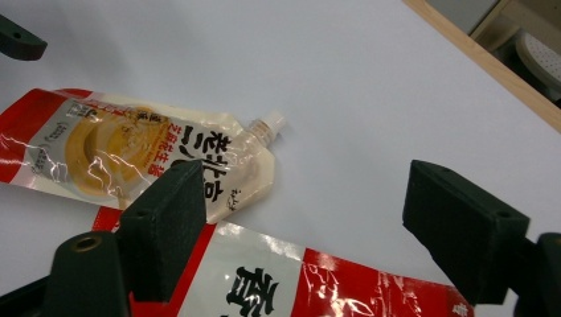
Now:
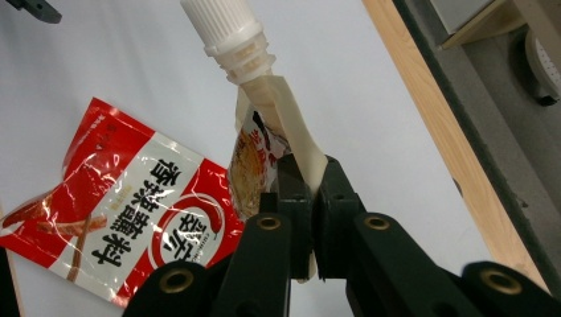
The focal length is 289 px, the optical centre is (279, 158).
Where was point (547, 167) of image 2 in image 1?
out of view
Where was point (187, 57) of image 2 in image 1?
[235, 101]
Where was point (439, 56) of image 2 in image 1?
hidden
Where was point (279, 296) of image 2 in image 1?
on the gripper
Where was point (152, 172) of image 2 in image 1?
[230, 296]
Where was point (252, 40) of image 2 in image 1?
moved
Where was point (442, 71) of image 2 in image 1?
hidden
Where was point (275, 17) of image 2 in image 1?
[328, 39]
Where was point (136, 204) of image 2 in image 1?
out of view
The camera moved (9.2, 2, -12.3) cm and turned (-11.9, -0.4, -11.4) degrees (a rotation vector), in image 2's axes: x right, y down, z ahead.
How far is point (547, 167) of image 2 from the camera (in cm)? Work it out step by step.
In image 1: out of view, so can't triangulate
Depth ≈ 135.8 cm
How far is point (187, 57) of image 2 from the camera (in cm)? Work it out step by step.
In image 1: (235, 101)
Lens distortion: small
With the camera's turn undone = (235, 101) rotated by (11.9, 0.4, 11.4) degrees = (253, 27)
Disparity in x = 253 − 187 = 66 px
Pixels from centre = 253 − 279 = -26 px
Depth = (focal length × move right − pixels from centre × move ahead) / disparity = (289 × 9.2 − (-26) × (-12.3)) / 66 = (2658.8 − 319.8) / 66 = 2339 / 66 = 35.4 cm
